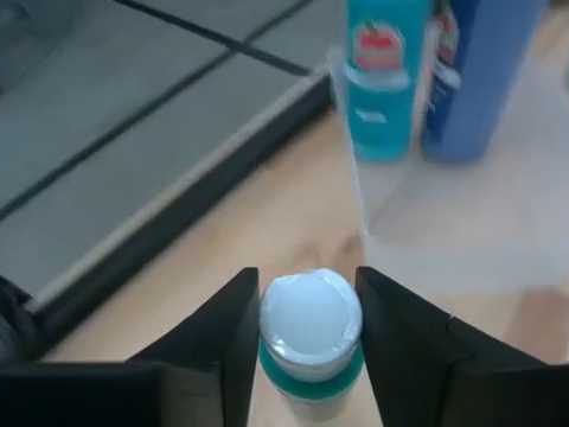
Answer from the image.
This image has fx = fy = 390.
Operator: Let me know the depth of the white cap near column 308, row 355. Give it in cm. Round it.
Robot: Its depth is about 10 cm.
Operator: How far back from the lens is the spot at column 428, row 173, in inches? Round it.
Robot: Approximately 11 in.
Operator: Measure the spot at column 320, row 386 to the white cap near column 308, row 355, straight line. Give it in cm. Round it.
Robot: roughly 2 cm
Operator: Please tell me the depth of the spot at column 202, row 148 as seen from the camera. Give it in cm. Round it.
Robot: The camera is 162 cm from the spot at column 202, row 148.
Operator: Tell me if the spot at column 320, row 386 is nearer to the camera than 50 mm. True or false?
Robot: false
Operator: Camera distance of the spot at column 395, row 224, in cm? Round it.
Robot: Its depth is about 26 cm.
